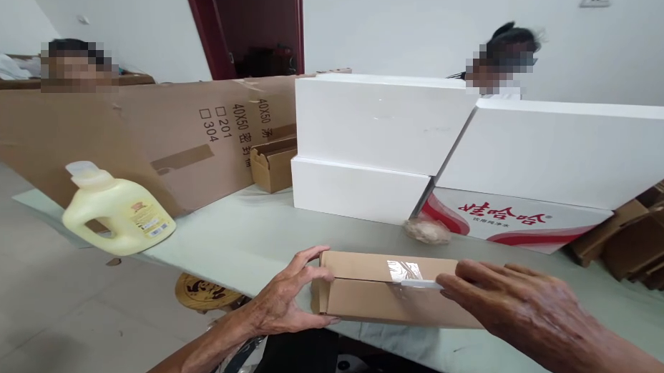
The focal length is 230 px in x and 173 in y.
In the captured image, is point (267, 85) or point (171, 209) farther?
point (267, 85)

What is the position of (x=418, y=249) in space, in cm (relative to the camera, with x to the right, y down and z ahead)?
(22.4, 21.7, 57.5)

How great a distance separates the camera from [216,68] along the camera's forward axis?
1991 mm

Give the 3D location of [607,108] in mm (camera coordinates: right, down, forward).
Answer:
(487, -179, 440)

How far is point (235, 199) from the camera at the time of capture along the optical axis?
0.71 metres

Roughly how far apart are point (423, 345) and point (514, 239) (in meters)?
0.43

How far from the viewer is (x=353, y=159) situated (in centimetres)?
55.8

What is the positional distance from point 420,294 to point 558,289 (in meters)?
0.14

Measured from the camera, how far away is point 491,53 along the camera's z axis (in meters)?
0.95

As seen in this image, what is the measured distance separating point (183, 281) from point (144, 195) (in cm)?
46.6

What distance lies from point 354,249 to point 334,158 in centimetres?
30.3

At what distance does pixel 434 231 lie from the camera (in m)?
0.56

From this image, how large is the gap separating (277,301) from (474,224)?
0.56 m

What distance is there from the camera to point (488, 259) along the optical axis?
56.4 centimetres

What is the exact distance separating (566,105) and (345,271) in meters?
0.55

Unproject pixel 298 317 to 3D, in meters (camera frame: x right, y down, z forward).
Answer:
(-0.042, 0.218, 0.261)

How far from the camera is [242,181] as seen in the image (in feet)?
2.65

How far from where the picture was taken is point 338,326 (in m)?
0.40

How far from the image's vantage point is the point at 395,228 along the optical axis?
641mm
